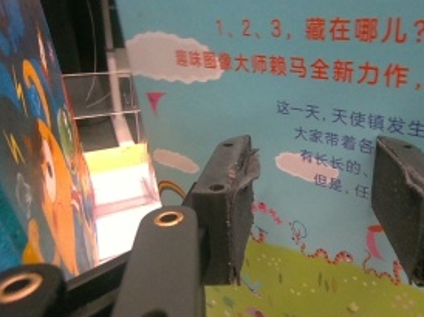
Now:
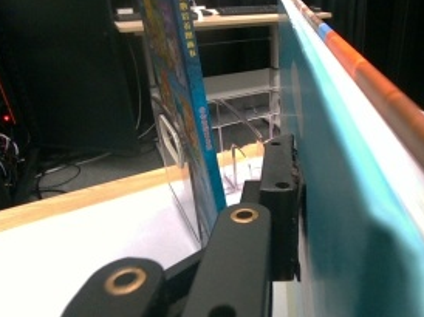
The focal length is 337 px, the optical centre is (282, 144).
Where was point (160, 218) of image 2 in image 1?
hidden
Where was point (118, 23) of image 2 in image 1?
out of view
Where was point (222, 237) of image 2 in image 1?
on the gripper
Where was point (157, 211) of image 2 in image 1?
hidden
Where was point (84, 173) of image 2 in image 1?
hidden
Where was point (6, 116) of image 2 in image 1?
out of view
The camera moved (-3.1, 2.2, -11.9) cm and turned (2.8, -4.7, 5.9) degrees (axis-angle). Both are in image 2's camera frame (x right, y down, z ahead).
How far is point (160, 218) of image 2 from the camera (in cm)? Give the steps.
Same point in image 1: hidden, so can't triangulate
Estimated depth ≈ 41.5 cm
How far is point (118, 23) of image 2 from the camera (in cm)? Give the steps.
Same point in image 1: out of view, so can't triangulate
Estimated depth ≈ 138.5 cm
